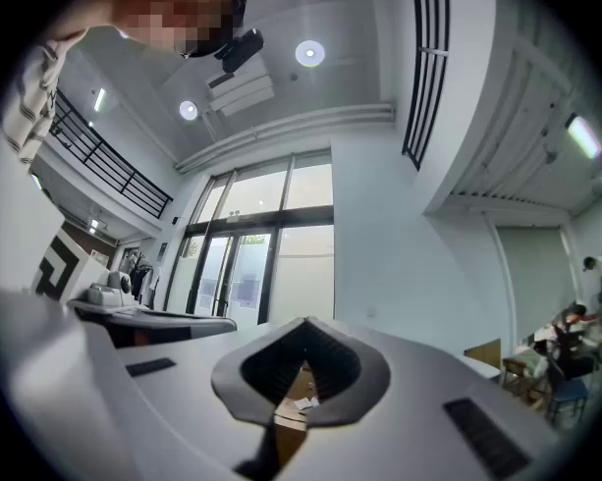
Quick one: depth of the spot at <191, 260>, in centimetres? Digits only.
268.3
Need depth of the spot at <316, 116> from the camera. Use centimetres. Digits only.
257.2
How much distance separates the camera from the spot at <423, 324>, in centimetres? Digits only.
106.9
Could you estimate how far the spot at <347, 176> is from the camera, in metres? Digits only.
2.105
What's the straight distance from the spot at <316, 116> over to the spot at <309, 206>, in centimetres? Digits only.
205.3
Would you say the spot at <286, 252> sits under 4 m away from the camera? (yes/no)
Yes.
